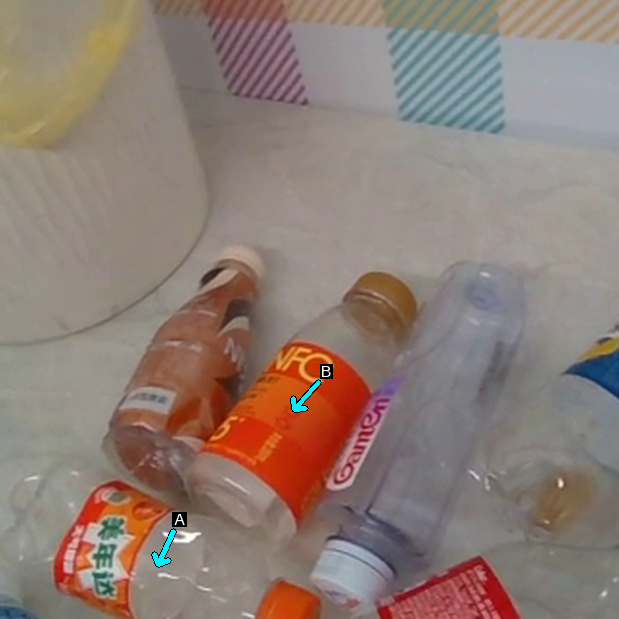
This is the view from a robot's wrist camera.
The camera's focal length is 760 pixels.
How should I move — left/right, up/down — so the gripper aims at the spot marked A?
Left by 6 cm and down by 18 cm
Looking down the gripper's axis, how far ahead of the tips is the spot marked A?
Approx. 16 cm
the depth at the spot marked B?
Approx. 35 cm
